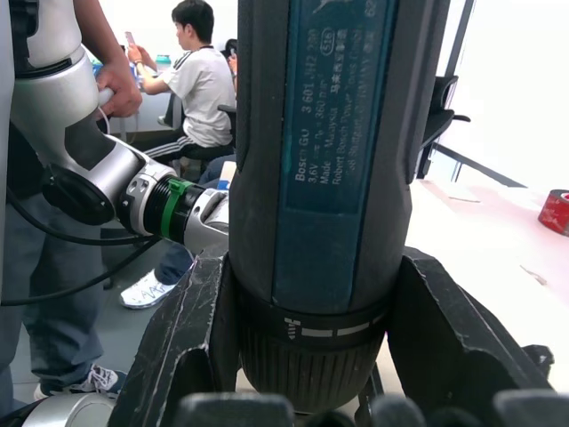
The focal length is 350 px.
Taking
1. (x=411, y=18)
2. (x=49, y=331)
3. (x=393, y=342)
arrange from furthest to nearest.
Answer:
1. (x=49, y=331)
2. (x=393, y=342)
3. (x=411, y=18)

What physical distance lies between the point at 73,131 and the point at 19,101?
37 mm

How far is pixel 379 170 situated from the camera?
0.198 ft

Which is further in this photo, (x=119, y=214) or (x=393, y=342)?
(x=119, y=214)

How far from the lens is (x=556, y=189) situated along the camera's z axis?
0.581m

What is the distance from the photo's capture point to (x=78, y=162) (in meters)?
0.281

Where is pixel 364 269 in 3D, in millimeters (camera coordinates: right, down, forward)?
(15, 11, 66)

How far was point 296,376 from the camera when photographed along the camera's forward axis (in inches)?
3.14

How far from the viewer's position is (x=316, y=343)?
0.073 m

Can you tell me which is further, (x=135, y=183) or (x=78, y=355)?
(x=78, y=355)

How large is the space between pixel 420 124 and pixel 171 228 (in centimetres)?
25.7

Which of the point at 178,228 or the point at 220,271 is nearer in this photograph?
the point at 220,271

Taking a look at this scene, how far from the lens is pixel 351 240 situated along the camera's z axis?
0.208 ft

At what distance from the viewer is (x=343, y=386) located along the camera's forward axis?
0.084 meters

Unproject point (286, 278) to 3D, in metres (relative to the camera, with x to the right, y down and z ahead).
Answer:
(0.000, 0.013, 0.066)

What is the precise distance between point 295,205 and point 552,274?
49.3 centimetres

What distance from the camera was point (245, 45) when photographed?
2.42 inches

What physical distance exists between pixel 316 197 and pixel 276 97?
18 millimetres

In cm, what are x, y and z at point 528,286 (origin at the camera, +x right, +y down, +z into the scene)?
(27.6, 8.6, 39.2)

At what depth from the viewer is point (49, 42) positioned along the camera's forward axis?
234 mm

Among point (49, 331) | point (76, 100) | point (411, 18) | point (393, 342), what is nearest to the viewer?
point (411, 18)

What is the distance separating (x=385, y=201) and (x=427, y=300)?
0.021 metres

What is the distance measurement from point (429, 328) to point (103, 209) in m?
0.292
